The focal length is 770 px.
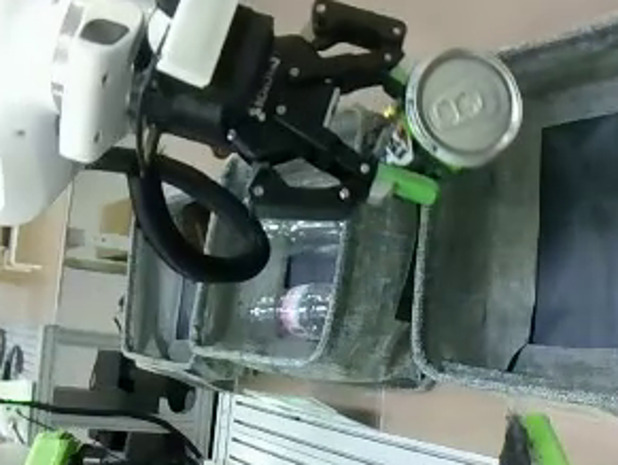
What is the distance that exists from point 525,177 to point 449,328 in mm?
127

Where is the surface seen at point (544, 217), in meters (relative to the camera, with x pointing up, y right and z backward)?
(0.011, 0.172, -0.548)

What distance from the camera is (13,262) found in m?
2.444

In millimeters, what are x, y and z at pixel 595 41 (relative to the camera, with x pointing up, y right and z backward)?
(117, 178, -446)

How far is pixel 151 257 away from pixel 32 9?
0.727 metres

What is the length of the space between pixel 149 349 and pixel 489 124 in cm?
81.9

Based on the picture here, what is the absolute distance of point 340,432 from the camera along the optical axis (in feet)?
3.158

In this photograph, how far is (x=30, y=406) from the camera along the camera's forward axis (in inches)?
86.92

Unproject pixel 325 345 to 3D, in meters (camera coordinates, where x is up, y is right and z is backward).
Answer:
(-0.085, 0.013, -0.578)

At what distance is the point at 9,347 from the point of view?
8.750 ft

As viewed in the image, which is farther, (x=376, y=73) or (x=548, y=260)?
(x=548, y=260)

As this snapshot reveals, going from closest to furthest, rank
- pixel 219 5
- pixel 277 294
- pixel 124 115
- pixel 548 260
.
pixel 219 5, pixel 124 115, pixel 548 260, pixel 277 294

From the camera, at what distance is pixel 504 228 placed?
0.571m

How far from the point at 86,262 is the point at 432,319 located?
272.7 centimetres

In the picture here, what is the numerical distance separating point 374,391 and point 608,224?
11.30 inches

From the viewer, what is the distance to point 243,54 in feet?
1.344

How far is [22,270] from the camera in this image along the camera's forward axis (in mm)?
2454

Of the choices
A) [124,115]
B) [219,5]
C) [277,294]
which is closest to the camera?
[219,5]

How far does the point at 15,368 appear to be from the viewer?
8.210ft

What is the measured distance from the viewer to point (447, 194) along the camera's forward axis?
21.66 inches

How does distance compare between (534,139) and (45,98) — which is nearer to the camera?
(45,98)

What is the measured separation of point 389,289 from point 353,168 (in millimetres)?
188

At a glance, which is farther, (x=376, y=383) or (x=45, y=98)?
(x=376, y=383)
